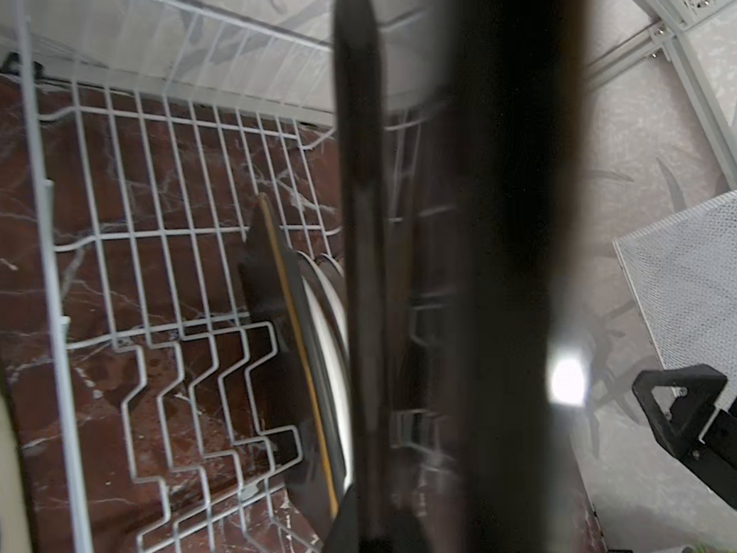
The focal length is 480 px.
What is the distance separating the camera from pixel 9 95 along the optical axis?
41.9cm

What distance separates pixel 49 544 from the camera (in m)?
0.360

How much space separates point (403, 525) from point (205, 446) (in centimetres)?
39.7

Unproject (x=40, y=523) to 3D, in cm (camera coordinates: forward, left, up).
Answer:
(36.0, 21.9, -15.4)

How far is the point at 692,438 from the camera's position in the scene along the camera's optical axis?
0.335m

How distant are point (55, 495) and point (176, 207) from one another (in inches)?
9.35

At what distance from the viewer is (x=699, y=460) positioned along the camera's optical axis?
32.8 cm

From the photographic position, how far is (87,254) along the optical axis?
1.391ft

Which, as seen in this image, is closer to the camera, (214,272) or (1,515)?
(1,515)

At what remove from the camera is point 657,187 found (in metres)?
0.734

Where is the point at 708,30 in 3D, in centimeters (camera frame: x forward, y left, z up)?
(65.9, -51.9, 35.0)

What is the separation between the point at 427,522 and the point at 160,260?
42.9cm

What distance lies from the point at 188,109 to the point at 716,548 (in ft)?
3.046

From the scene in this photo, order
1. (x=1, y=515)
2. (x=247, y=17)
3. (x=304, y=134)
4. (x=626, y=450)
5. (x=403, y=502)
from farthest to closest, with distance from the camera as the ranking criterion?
(x=626, y=450) > (x=304, y=134) > (x=247, y=17) > (x=1, y=515) > (x=403, y=502)

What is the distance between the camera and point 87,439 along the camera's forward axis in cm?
39.0

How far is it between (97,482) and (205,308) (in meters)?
0.150

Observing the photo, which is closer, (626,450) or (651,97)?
(651,97)

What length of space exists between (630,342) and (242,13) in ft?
2.437

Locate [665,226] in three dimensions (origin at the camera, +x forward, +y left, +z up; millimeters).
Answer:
(709, -468, 74)

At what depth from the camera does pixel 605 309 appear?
81.6cm

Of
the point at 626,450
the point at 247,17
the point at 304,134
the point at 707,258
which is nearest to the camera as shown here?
the point at 247,17

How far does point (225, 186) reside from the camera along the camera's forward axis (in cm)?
52.5

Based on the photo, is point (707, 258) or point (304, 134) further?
point (707, 258)
